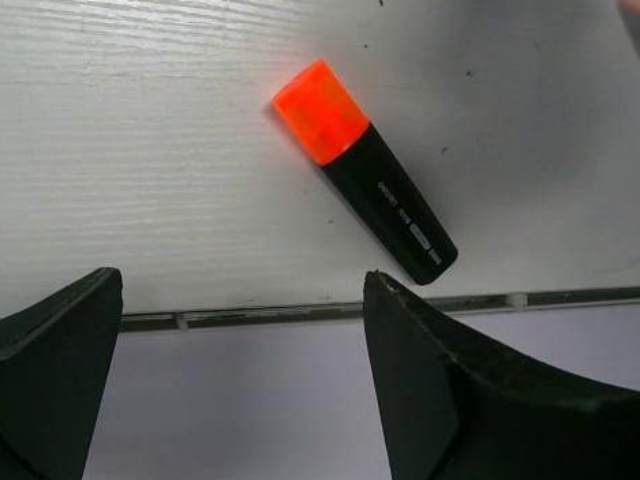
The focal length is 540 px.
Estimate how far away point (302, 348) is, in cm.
23.2
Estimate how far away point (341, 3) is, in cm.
21.6
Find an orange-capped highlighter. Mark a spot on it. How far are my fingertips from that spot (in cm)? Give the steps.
Where the fingertips would meet: pixel (239, 279), depth ≈ 14.9 cm
Orange-capped highlighter: pixel (315, 105), depth ≈ 20.6 cm
Forward = object depth - fingertip depth = 20.6 - 14.9 = 5.7 cm
Right of the fingertips ≈ 2.7 cm
Down from the fingertips ≈ -6.0 cm
Total distance = sqrt(forward^2 + right^2 + down^2) = sqrt(5.7^2 + 2.7^2 + (-6.0)^2) = 8.7 cm
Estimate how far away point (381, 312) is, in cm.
12.4
